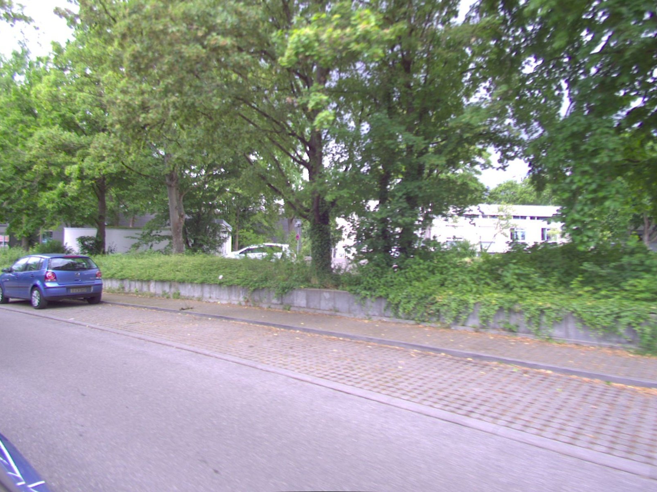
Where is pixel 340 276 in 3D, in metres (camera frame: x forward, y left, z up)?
(10.64, -0.31, -0.77)

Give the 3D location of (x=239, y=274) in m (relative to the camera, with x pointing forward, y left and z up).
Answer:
(11.56, 2.50, -0.78)

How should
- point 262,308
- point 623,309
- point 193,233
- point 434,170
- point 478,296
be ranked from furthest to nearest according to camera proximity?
point 193,233
point 262,308
point 434,170
point 478,296
point 623,309

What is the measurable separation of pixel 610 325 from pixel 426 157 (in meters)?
4.60

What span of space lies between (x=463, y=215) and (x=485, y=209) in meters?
0.59

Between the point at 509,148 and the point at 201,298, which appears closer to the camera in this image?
the point at 509,148

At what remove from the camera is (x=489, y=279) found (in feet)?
24.8

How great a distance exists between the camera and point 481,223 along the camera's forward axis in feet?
26.3

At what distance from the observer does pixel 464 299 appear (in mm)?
7041

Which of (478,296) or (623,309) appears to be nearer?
(623,309)

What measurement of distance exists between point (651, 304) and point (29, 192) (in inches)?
1019

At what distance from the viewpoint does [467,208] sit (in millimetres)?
8189

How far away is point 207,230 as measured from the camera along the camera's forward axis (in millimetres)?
23626

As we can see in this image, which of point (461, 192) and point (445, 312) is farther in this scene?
point (461, 192)

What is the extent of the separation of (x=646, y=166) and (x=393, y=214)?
696 cm

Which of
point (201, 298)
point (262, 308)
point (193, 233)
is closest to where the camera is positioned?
point (262, 308)

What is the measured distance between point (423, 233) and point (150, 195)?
66.2 feet

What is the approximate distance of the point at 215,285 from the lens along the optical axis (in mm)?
11427

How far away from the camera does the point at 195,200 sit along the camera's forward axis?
878 inches

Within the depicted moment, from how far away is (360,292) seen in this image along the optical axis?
843 cm

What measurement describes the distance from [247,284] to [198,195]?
13.9m

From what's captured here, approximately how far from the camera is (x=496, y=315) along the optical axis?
659cm

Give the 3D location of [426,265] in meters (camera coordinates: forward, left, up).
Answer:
(8.37, -2.01, -0.38)
